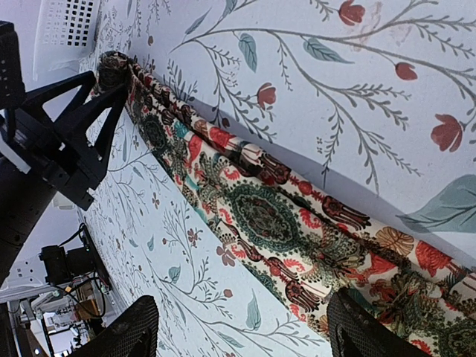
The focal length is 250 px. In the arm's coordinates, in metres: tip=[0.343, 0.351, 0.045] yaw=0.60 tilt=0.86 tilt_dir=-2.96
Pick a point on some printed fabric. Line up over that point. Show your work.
Printed fabric: at (308, 245)
Spot straight below the gripper: (280, 283)
Offset right in the picture ≈ 0.015 m
Offset up in the picture ≈ 0.024 m
Picture right, in the arm's axes = (cos(yaw), sin(yaw)) = (cos(0.60), sin(0.60)) = (0.825, 0.565)
Picture up, in the arm's axes = (-sin(yaw), cos(yaw)) = (-0.565, 0.825)
Move = offset right * picture right + offset up * picture up = 0.015 * (0.825, 0.565) + 0.024 * (-0.565, 0.825) = (-0.001, 0.028) m
Target = tip + move = (0.343, 0.351) + (-0.001, 0.028) = (0.342, 0.379) m
Length of the move = sqrt((-0.001)^2 + 0.028^2) = 0.028 m
Lined up before moving (within 0.02 m)? 0.028 >= 0.02, so no
